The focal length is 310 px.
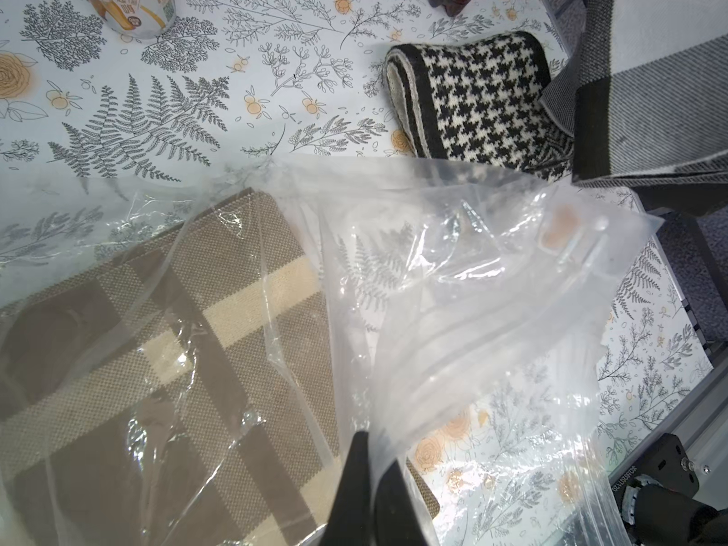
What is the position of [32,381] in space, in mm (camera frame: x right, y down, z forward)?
(-215, 66, 200)

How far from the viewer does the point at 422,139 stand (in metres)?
0.316

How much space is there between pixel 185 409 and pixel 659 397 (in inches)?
21.49

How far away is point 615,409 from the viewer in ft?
1.233

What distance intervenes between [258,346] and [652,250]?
1.790ft

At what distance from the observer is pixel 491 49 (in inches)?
13.82

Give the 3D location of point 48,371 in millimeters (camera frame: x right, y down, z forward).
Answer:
(-207, 60, 203)

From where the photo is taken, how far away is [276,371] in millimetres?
240

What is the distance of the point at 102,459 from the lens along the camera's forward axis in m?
0.204

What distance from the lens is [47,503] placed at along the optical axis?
195mm

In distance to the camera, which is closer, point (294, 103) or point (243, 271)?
point (243, 271)

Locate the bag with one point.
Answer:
(469,307)

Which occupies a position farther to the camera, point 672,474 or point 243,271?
point 672,474

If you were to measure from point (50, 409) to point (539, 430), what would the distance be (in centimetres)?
42.7

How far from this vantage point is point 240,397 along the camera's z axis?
23.0 centimetres

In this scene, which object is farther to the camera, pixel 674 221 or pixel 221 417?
pixel 674 221

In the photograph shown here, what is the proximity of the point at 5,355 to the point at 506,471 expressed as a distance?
0.423 metres

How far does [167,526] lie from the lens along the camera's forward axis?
0.684ft
